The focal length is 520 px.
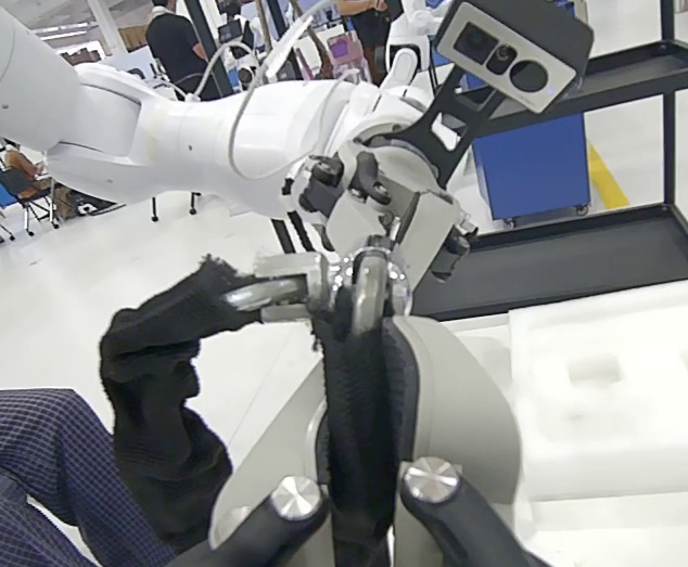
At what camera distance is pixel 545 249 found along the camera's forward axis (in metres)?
1.081

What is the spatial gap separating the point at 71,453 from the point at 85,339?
1763 mm

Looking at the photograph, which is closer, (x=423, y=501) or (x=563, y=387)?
(x=423, y=501)

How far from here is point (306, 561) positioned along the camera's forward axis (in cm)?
8.0

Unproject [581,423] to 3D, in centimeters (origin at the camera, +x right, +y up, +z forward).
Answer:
(17.0, -10.2, 36.5)

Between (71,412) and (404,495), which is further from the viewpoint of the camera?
(71,412)

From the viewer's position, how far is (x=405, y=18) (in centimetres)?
254.9

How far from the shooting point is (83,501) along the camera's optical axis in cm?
93.3

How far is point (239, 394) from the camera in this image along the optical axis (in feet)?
5.679

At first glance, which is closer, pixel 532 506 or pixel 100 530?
pixel 532 506

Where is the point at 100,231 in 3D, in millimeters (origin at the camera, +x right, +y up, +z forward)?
(-2002, 405, 4335)

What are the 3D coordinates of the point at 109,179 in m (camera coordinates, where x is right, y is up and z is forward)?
(-0.192, 0.082, 0.436)

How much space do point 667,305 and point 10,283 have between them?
4.278 m

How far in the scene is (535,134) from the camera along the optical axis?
1.804 m

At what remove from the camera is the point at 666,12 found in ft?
2.984

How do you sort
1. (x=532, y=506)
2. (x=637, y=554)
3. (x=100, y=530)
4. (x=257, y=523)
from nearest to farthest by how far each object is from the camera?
(x=257, y=523), (x=637, y=554), (x=532, y=506), (x=100, y=530)

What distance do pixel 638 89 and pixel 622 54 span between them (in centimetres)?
25.2

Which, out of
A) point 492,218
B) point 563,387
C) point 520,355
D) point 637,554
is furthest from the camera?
point 492,218

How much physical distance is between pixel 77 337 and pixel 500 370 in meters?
2.541

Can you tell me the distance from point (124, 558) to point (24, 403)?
0.351 metres

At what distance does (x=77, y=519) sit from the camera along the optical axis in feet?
3.107

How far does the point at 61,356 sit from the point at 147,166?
2.368 meters

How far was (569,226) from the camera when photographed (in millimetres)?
1136
